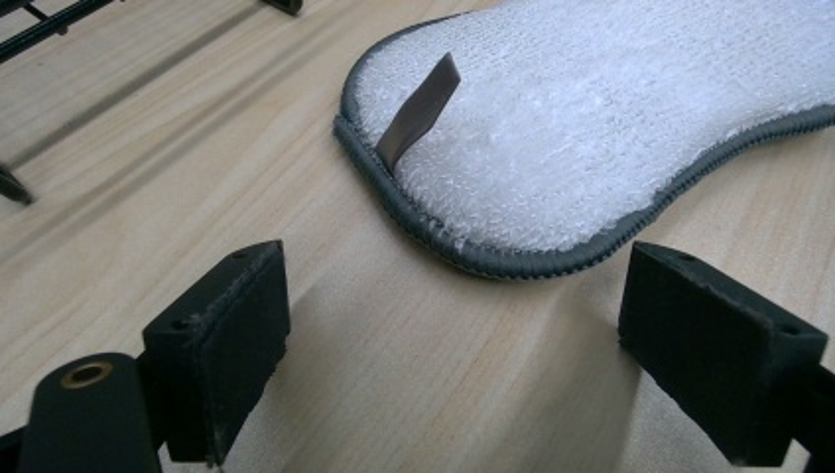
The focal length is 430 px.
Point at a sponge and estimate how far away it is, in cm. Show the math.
Position in the image: (619, 93)
Opposite edges: (339, 138), (776, 138)
Apparent span = 776 - 339 = 437 px
Physical span ≈ 12.4 cm
Distance = focal length · physical span / apparent span = 430 · 12.4 / 437 = 12.2 cm
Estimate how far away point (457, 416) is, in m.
0.095
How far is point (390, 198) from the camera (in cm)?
11.4
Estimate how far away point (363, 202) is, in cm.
12.1
